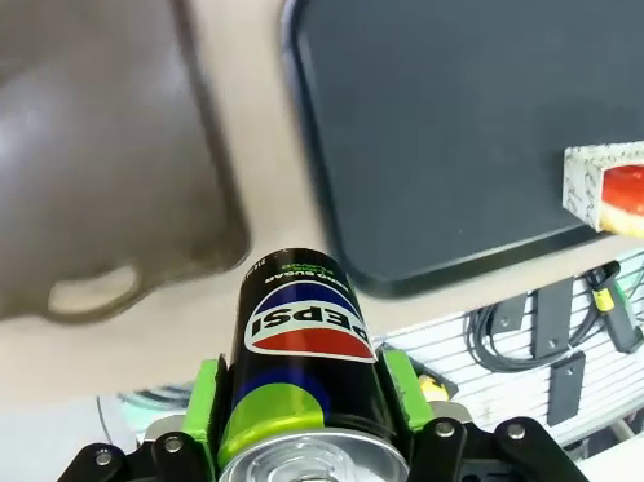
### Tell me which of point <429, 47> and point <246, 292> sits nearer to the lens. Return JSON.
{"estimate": "point <246, 292>"}

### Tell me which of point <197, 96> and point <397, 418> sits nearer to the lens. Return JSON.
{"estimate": "point <397, 418>"}

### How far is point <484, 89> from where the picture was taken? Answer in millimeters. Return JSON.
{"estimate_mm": 325}

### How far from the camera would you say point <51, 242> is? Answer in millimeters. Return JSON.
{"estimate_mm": 335}

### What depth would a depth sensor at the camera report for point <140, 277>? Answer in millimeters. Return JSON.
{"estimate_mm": 345}

